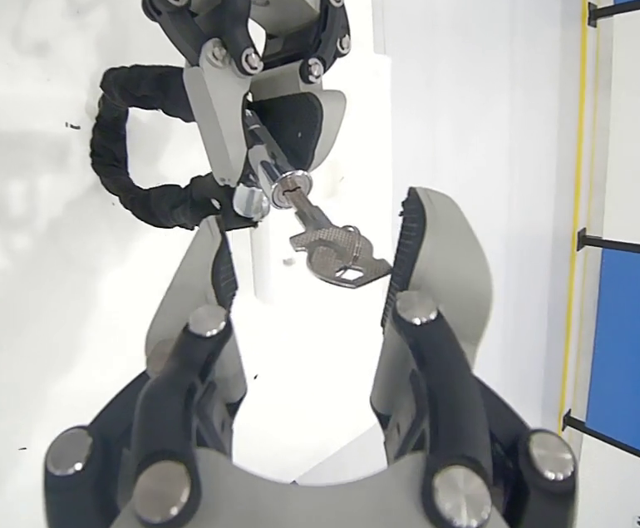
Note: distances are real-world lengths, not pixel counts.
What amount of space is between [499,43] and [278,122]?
6.624 feet

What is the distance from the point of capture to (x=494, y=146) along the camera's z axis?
1.850m

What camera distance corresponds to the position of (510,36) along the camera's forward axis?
176.7 cm

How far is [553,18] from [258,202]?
259.1 cm

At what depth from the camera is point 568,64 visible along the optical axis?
2.179 m

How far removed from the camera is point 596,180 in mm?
2641

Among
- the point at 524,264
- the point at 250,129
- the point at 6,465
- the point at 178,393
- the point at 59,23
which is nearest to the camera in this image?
the point at 178,393

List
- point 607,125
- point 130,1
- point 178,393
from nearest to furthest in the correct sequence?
point 178,393 < point 130,1 < point 607,125

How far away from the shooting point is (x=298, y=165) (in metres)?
0.170

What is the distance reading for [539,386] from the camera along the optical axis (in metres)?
2.708

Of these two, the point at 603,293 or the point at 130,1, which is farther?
the point at 603,293

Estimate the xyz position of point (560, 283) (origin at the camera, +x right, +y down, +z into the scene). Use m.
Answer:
(1.611, 0.143, 2.645)

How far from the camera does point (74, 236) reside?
377 mm

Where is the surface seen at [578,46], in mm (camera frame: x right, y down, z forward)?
(1585, -1329, 2224)

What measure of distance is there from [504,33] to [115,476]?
2200 millimetres

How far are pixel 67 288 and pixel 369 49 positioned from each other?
1.511ft

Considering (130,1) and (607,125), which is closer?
(130,1)

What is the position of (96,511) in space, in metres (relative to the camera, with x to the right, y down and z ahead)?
(-0.036, 0.039, 0.065)

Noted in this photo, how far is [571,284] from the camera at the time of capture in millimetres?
2769

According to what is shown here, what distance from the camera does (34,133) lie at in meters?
0.336

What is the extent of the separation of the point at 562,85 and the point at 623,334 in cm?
187.5

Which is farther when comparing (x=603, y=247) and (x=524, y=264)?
(x=603, y=247)

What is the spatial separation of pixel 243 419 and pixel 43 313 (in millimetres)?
281
